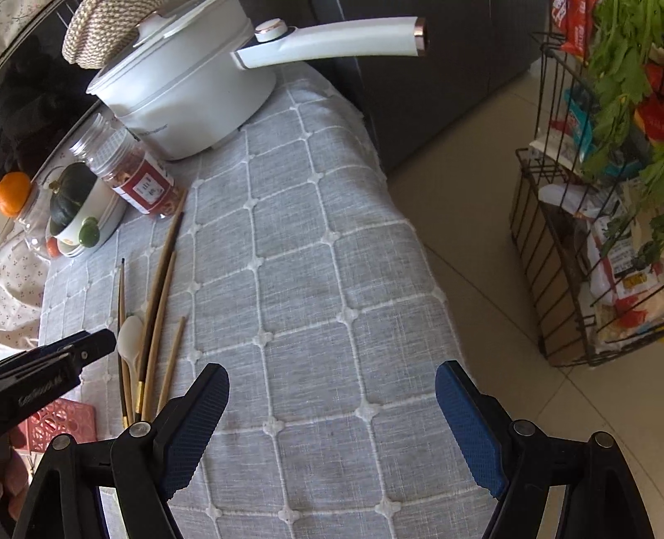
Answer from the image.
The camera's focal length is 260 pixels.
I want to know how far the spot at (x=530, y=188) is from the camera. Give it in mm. Close to 353 mm.
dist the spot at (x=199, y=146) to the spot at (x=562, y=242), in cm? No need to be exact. About 48 cm.
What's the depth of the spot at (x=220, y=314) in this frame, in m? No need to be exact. 0.26 m, roughly.
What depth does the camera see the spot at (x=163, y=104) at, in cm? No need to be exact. 27 cm or so.
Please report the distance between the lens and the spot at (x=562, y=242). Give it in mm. That's 300 mm.
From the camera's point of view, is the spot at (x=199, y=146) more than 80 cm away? No.
